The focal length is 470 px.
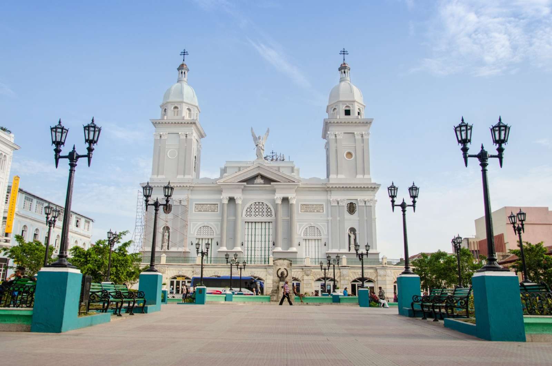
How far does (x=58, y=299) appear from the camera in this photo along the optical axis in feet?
34.7

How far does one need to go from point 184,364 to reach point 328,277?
41.5m

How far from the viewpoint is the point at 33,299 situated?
37.6 feet

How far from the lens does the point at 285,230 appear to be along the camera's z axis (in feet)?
175

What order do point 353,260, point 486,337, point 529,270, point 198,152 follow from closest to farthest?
point 486,337 < point 529,270 < point 353,260 < point 198,152

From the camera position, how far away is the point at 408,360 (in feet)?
24.8

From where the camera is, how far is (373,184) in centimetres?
5366

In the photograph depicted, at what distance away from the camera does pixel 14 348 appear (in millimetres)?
8094

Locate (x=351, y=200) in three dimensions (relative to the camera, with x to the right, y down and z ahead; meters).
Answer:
(8.57, 1.99, 53.97)

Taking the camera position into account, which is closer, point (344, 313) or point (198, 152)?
point (344, 313)

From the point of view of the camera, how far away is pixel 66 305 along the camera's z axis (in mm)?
10578

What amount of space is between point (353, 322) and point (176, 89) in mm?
48781

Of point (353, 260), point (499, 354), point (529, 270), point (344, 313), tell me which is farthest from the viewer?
point (353, 260)

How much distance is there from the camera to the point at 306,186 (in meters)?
54.6

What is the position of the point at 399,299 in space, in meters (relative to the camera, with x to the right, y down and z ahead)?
(4.78, 4.52, 18.31)

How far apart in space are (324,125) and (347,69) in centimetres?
854

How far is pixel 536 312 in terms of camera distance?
10.8m

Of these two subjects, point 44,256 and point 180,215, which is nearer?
point 44,256

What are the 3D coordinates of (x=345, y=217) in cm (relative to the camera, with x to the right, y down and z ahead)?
(786, 392, 5347)

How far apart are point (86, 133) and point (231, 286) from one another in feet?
98.3

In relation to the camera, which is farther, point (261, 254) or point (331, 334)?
point (261, 254)

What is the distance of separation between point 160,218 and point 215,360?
1909 inches

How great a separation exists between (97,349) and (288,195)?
45468mm
